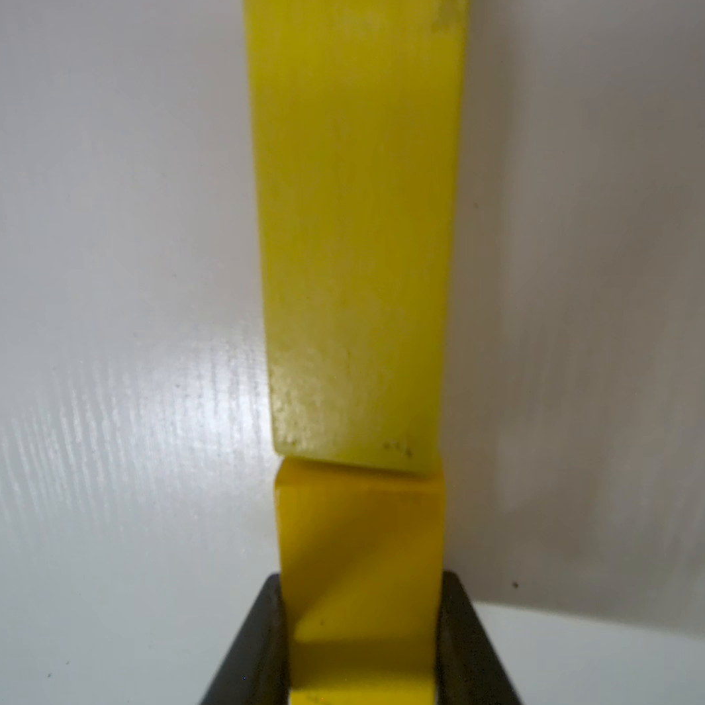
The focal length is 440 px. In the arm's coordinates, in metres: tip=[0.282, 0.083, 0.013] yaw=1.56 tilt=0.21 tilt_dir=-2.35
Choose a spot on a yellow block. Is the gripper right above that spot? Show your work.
Yellow block: at (357, 30)
Going straight down, the gripper lands at: (358, 603)
Offset right in the image: about 0.000 m
Offset up in the image: about 0.097 m
Image right, in the arm's axes = (cos(yaw), sin(yaw)) = (cos(1.56), sin(1.56)) = (0.011, 1.000)
Image up, in the arm's axes = (-sin(yaw), cos(yaw)) = (-1.000, 0.011)
Move = offset right * image right + offset up * image up = 0.000 * (0.011, 1.000) + 0.097 * (-1.000, 0.011) = (-0.097, 0.001) m
Goal = tip + move = (0.282, 0.083) + (-0.097, 0.001) = (0.185, 0.084) m
Distance to move = sqrt((-0.097)^2 + 0.001^2) = 0.097 m
Lined up (within 0.02 m)? 0.097 >= 0.02, so no
